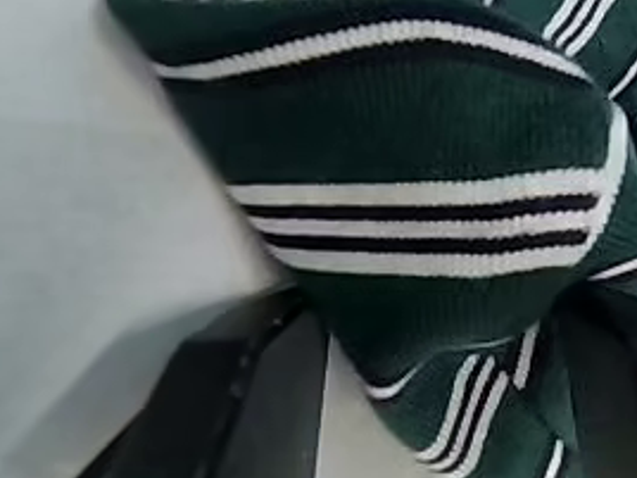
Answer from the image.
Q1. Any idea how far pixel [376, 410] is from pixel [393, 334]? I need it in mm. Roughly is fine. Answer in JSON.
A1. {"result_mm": 18}

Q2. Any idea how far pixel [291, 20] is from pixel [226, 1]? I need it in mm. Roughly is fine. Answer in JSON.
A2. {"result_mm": 8}

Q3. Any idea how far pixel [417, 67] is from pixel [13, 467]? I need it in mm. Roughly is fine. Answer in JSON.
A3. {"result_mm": 58}

